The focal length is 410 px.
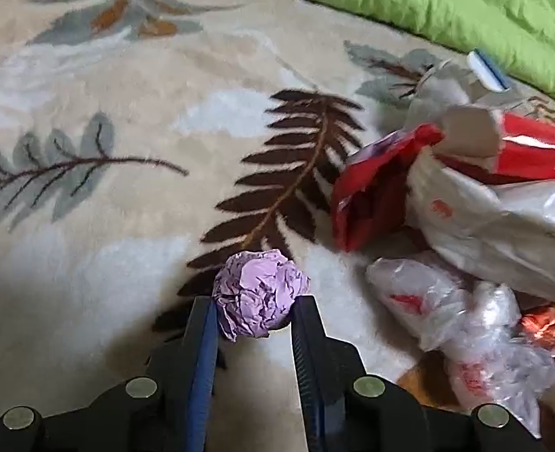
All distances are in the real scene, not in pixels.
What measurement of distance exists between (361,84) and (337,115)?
54 millimetres

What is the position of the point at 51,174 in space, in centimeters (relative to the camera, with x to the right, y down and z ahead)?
(-10.0, -2.2, 16.1)

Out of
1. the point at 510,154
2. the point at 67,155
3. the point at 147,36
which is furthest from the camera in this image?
the point at 147,36

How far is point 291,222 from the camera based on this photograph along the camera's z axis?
0.612 ft

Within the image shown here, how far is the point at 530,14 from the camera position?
0.391 meters

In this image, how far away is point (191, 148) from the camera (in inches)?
7.39

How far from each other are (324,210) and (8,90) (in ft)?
0.617

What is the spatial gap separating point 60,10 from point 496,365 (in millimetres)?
343

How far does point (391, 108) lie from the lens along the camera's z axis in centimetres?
27.0

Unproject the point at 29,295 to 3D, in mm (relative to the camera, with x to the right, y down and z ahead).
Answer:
(-91, 27, 129)

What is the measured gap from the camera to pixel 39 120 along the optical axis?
17.8 cm

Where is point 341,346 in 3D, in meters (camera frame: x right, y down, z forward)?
(0.016, 0.030, 0.098)

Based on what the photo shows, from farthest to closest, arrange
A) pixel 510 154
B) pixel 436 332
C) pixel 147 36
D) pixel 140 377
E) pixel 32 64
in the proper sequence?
pixel 147 36 > pixel 32 64 > pixel 436 332 > pixel 510 154 > pixel 140 377

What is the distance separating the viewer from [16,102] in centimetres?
18.3

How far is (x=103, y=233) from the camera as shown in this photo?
15.2 cm

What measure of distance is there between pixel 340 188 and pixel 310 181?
0.038 m

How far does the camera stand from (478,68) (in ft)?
0.659

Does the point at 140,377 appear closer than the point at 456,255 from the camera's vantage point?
Yes

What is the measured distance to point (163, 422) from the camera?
73 mm

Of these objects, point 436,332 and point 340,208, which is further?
point 340,208

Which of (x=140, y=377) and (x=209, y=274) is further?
(x=209, y=274)

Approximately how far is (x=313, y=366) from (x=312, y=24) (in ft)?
1.025

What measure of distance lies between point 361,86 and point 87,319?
0.236m
